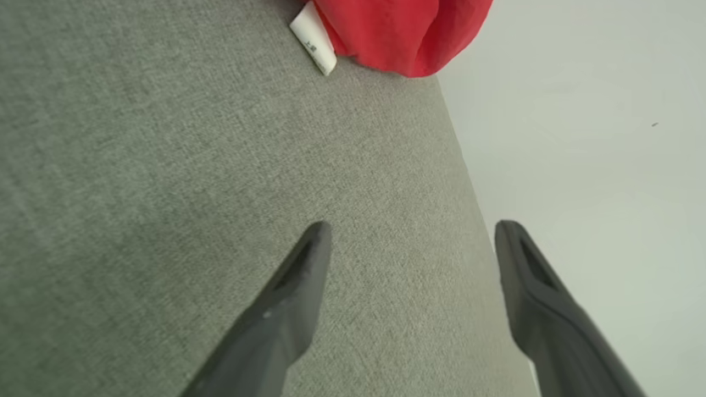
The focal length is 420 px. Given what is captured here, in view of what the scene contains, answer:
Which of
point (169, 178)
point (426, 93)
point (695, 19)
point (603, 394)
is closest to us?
point (603, 394)

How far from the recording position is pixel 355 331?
17.7 cm

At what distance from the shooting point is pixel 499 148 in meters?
0.593

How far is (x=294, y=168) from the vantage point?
0.167m

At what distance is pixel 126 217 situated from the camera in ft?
0.381

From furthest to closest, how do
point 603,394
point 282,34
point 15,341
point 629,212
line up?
point 629,212, point 282,34, point 15,341, point 603,394

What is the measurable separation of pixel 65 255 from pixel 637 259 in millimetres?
705

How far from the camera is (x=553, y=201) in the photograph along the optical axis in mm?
595

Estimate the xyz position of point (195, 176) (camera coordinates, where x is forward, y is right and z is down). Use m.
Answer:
(0.133, -0.048, -0.006)

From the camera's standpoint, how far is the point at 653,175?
53.2 cm

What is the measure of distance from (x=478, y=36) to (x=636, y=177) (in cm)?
30.3

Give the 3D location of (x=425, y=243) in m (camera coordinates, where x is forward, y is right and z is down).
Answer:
(0.248, 0.044, 0.028)

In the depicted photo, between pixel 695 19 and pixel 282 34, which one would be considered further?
pixel 695 19

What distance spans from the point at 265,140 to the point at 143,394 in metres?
0.091

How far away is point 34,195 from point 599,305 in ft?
2.417

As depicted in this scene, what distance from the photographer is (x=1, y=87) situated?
10.1 cm

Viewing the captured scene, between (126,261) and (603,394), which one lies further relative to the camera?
(126,261)

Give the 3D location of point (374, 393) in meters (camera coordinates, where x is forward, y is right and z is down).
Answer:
(0.178, 0.009, 0.088)

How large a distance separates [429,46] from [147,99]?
167 millimetres

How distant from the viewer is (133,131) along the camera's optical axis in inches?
4.77

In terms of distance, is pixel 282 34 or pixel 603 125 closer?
pixel 282 34

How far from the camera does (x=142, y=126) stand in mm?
124

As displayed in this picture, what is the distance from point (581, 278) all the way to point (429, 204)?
0.498m
